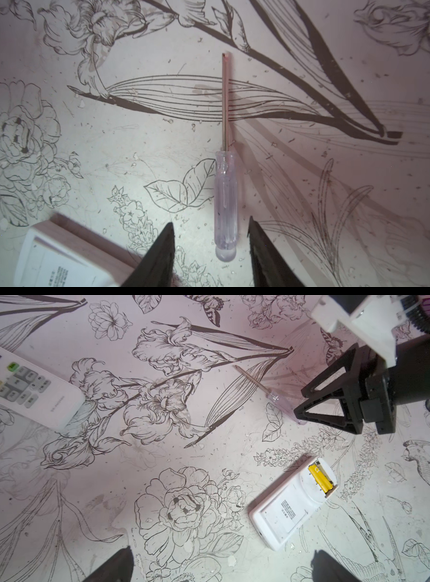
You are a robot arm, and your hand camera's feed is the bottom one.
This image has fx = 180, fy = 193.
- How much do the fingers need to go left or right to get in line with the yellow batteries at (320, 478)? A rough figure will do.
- 15 cm to the right, approximately.
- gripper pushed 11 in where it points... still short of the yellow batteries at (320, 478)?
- No.
